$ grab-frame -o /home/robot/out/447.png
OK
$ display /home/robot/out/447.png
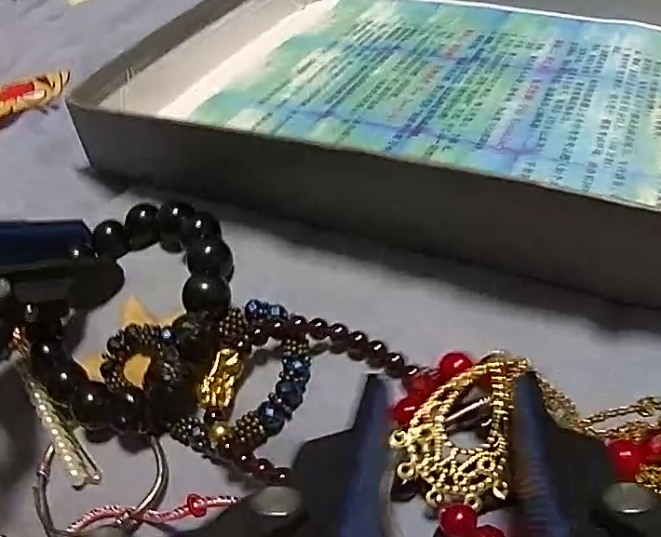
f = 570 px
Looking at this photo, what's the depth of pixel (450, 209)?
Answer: 0.144 m
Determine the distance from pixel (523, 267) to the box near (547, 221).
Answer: 0.020 m
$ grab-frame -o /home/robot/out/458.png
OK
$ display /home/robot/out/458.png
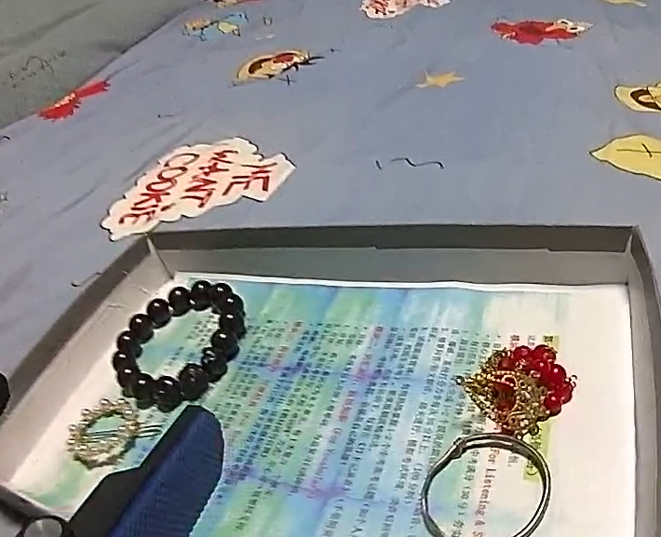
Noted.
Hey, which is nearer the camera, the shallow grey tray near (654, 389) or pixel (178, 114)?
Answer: the shallow grey tray near (654, 389)
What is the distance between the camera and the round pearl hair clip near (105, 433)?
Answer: 0.265 m
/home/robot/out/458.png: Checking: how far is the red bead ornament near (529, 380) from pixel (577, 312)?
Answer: 0.051 m
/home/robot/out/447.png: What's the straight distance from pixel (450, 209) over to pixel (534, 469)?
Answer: 0.075 m
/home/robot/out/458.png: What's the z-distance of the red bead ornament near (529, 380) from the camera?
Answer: 0.221 m
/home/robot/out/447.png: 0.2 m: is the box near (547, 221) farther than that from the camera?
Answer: nope
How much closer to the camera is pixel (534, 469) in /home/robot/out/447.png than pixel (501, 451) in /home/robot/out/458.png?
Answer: 0.116 m
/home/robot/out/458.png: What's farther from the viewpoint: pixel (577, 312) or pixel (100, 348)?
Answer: pixel (100, 348)
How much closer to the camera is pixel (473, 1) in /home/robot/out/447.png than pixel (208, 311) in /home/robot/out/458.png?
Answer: 0.050 m
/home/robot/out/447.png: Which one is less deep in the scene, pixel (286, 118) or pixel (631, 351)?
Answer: pixel (631, 351)
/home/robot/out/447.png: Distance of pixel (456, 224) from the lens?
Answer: 0.147 m
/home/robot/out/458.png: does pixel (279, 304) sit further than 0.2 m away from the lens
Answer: yep
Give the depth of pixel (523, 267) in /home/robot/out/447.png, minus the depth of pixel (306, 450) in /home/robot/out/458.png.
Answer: -0.085 m
